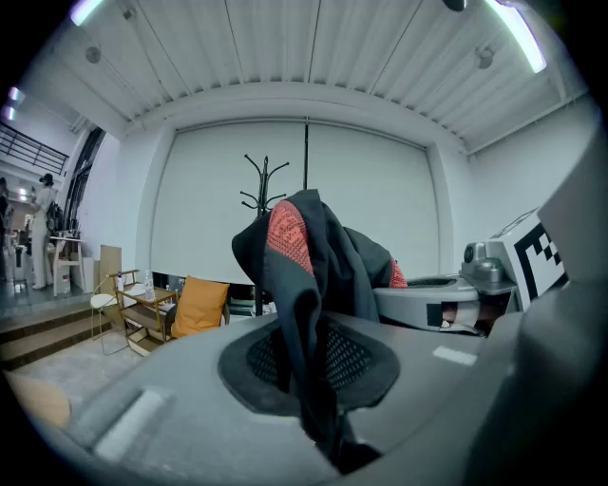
**Question:** So how far away from us is the spot at (404, 239) in this picture?
**Answer:** 1.36 m.

**Question:** At what distance from the camera does the spot at (278, 192) appear?
**Answer:** 1.30 m.

**Question:** Check if the spot at (395, 287) is closer to camera than the spot at (261, 163).
**Answer:** Yes.

